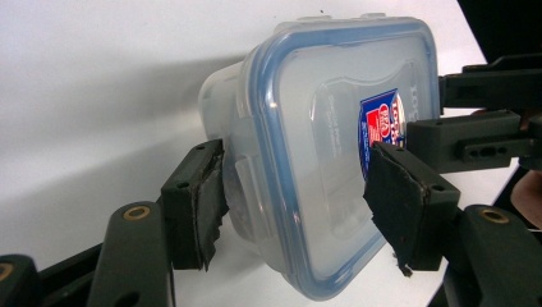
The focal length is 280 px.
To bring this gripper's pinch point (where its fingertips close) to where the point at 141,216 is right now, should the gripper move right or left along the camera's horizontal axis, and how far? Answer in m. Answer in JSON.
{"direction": "left", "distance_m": 0.041}

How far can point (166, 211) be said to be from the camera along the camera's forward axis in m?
0.071

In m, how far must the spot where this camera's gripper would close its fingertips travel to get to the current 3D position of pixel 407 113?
0.067

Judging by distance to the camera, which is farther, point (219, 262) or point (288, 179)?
point (219, 262)

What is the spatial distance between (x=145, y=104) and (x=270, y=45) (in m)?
0.074

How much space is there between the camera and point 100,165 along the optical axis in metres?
0.109

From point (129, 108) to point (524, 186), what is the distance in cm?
23.0

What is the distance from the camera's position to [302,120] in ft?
0.279

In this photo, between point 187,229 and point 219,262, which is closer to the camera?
point 187,229

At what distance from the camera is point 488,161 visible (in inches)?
4.43

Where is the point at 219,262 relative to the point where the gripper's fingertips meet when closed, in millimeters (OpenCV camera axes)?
(-33, 41, 10)

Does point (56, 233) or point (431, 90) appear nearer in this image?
point (56, 233)

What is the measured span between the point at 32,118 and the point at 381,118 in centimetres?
13.5

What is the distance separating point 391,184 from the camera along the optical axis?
0.083m

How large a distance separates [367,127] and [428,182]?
43 millimetres

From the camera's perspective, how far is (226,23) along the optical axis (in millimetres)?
163

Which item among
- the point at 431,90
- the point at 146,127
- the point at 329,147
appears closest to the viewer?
the point at 329,147

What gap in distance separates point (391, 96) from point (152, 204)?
0.108 meters

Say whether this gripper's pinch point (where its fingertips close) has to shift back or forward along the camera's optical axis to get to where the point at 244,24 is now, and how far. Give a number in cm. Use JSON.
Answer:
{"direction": "forward", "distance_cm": 5.7}

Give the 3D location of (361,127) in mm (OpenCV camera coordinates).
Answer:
(34, -10, 106)

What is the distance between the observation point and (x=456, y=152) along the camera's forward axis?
0.382ft

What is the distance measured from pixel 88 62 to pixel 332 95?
0.335 feet

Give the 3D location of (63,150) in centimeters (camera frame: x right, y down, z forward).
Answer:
(-7.8, -0.1, 10.3)

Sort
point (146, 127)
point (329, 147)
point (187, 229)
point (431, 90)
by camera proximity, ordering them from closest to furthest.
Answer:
point (187, 229), point (329, 147), point (146, 127), point (431, 90)

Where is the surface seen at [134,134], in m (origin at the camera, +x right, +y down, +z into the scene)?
(-0.059, -0.008, 0.119)

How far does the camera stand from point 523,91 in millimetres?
153

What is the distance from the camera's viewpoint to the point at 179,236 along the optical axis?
7.2 cm
